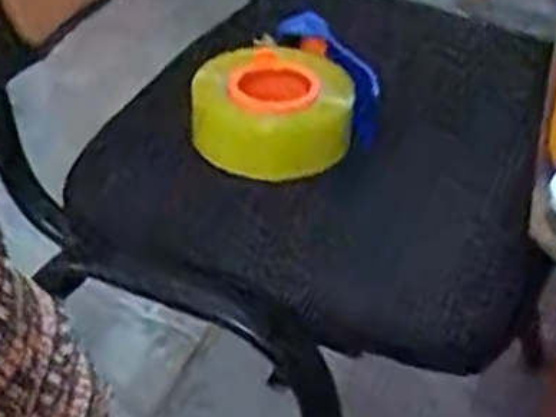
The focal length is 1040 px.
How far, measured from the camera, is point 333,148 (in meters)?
0.852

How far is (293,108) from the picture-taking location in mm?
879

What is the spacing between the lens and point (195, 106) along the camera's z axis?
35.11 inches

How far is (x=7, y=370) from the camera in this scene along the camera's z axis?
1.022 ft

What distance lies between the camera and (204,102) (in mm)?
883

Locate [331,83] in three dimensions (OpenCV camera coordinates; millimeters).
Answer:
(45, -104, 868)

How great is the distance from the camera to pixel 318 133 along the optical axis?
0.855 meters

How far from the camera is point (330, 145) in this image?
852 millimetres

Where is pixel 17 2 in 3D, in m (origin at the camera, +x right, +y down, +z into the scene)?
(-0.225, -0.178, 0.889)

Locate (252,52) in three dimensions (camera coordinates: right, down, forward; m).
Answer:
(-0.022, -0.136, 0.906)

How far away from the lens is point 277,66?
0.897 metres

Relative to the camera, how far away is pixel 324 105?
872 mm

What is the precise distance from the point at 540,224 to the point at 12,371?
17.67 inches
